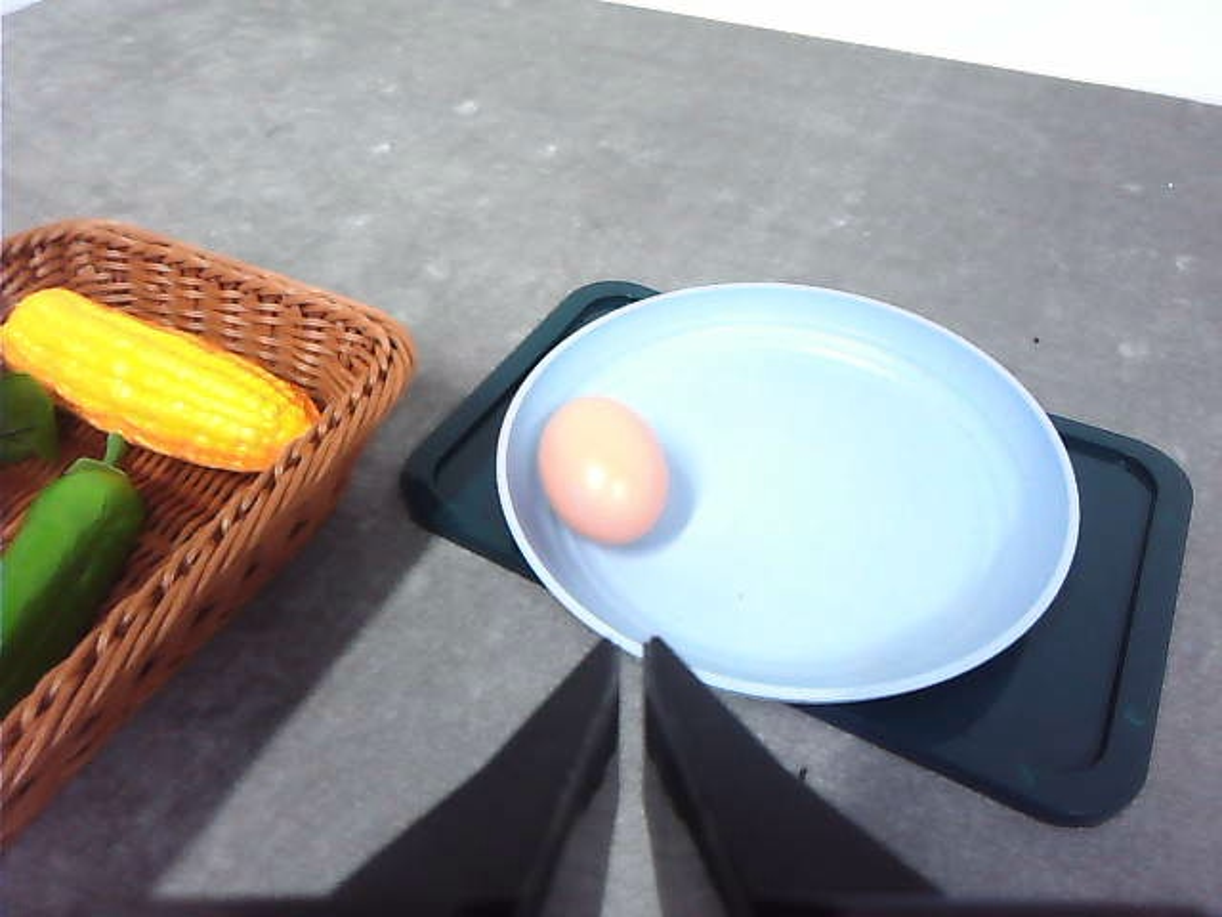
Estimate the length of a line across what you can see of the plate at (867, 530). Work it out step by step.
Physical size ≈ 19.1 cm
Edge pixels: (505, 420), (1070, 562)
Size in pixels = √((1070 - 505)² + (562 - 420)²) = 583 px
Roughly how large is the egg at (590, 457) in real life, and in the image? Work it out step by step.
Physical size ≈ 5.1 cm
Edge pixels: (550, 417), (655, 523)
Size in pixels = √((655 - 550)² + (523 - 417)²) = 149 px
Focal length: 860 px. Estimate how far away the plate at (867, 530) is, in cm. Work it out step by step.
Depth = focal length · physical size / size in pixels = 860 · 19.1 / 583 = 28.2 cm
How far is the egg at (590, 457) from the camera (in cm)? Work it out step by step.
Depth = focal length · physical size / size in pixels = 860 · 5.1 / 149 = 29.4 cm
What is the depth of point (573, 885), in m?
0.075
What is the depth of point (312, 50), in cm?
61.3
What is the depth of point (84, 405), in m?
0.308
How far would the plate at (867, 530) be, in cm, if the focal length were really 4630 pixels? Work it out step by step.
Depth = focal length · physical size / size in pixels = 4630 · 19.1 / 583 = 151.7 cm
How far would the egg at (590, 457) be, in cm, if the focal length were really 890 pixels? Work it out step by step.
Depth = focal length · physical size / size in pixels = 890 · 5.1 / 149 = 30.5 cm
